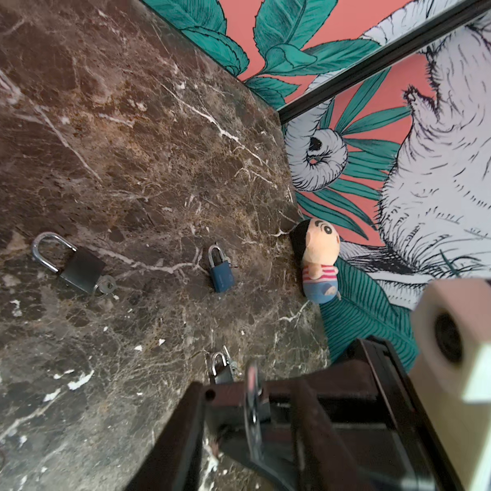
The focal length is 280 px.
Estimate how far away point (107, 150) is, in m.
0.31
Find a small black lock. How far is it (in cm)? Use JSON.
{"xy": [81, 273], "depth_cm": 24.5}
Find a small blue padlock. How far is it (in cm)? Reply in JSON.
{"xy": [223, 278], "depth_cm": 39.3}
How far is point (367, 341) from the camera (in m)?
0.17
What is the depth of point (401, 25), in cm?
60.6
